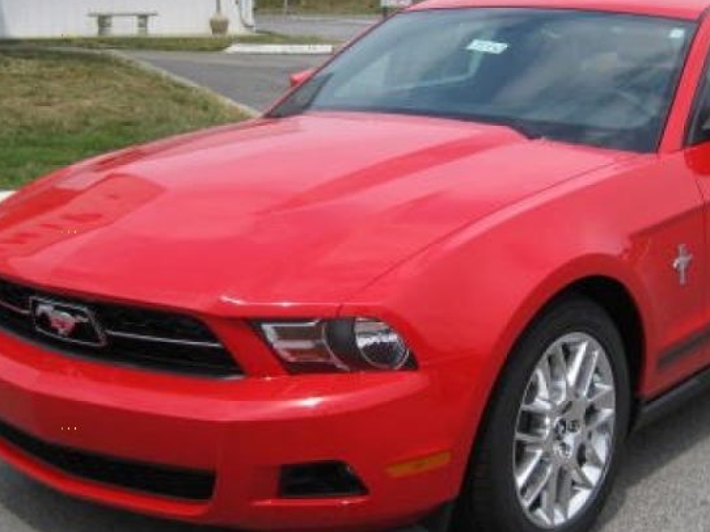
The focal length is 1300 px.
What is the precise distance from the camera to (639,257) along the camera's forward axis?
3592mm

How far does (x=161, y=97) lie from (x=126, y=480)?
896cm

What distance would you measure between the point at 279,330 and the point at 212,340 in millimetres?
167

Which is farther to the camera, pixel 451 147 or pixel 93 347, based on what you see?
pixel 451 147

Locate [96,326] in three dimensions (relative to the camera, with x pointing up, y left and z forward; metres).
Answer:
(-0.15, 0.62, 3.18)

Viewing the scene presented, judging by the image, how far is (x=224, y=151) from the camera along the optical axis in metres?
4.04

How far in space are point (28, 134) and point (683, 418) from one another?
7108 millimetres

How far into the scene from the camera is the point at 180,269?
3.12 metres

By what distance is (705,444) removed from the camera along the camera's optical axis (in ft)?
14.0

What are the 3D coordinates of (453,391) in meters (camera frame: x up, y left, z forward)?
(-0.29, -0.23, 3.01)

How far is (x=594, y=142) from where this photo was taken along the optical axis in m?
3.93

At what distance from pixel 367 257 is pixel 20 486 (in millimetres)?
1503

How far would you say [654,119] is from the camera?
4009mm

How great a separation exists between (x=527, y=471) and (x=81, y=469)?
1.12m

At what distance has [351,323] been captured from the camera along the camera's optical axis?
2.96m

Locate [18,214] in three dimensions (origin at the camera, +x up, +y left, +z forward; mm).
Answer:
(150, 966, 3791)

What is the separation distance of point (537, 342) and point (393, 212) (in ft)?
1.60

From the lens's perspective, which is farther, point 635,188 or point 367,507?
point 635,188

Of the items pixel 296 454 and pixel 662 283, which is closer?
pixel 296 454

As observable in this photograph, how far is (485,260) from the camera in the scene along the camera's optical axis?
10.3ft

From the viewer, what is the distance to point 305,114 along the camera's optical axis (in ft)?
15.1
